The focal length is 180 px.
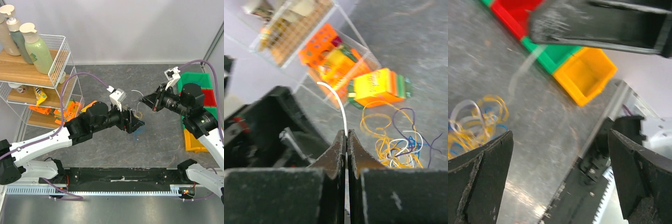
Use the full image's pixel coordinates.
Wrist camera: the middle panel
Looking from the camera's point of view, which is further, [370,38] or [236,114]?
[370,38]

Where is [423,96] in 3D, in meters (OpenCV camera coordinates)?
(0.223, -0.040, 0.449)

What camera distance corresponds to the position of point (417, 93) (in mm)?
461

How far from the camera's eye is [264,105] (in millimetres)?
196

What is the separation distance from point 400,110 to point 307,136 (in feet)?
1.09

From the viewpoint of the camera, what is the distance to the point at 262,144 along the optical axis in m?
0.20

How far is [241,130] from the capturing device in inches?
7.28

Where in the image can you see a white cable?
(337,97)

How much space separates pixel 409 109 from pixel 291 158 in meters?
0.34

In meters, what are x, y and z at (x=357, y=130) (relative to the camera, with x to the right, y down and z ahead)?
(0.064, 0.056, 0.534)

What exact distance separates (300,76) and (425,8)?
54.5cm

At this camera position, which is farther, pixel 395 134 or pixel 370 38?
pixel 370 38

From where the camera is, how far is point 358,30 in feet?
2.32

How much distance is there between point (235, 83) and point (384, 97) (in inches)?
22.83

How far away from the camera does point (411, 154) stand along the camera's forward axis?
41.5cm

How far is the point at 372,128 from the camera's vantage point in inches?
19.97

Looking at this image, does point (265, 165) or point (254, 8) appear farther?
point (254, 8)

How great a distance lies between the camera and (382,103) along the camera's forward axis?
505 mm
